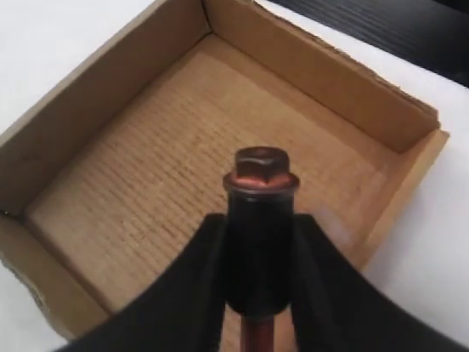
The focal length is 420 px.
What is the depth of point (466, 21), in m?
0.269
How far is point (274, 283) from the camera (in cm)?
10.5
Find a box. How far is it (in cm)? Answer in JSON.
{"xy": [319, 71], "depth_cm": 21.9}
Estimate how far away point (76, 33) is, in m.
0.274
